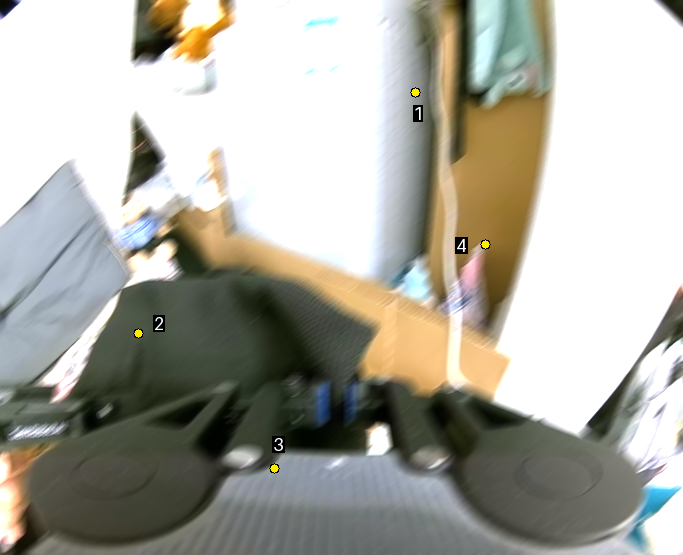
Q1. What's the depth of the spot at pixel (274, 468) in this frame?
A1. Approx. 5.3 cm.

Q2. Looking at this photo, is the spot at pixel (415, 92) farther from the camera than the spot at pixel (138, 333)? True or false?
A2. True.

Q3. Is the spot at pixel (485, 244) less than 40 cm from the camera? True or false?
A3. False.

